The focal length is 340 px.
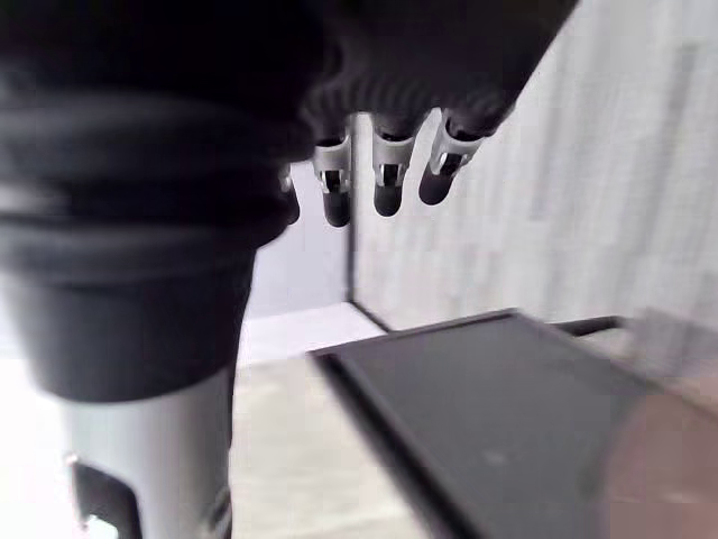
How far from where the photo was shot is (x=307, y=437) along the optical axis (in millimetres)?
373

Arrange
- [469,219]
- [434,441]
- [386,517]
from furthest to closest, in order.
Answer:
[469,219] → [434,441] → [386,517]

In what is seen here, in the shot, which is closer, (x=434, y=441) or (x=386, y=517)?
(x=386, y=517)

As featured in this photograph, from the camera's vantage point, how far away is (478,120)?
0.102 m

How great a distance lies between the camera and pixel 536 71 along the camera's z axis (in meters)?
0.769

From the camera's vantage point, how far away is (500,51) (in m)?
0.071

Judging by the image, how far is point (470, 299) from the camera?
1.079 meters

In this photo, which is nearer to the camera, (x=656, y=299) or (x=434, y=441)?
(x=434, y=441)

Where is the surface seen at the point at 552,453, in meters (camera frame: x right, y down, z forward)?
(0.214, 0.182, 0.358)

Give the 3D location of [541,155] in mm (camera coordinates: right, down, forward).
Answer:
(445, -295, 789)

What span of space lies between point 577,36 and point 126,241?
37.08 inches

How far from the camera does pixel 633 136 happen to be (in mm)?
625

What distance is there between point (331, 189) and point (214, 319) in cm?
9.9

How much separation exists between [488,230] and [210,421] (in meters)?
1.002

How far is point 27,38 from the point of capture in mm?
35

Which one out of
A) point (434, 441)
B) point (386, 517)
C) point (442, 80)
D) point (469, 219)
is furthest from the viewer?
point (469, 219)

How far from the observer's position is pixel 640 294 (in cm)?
65.1

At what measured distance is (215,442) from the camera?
0.077 meters

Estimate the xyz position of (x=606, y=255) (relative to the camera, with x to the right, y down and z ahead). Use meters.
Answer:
(0.527, -0.054, 0.696)

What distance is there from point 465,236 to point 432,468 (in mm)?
836

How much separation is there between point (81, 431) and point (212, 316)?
3.7 cm

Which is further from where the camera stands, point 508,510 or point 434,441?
point 434,441

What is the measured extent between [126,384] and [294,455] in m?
0.331
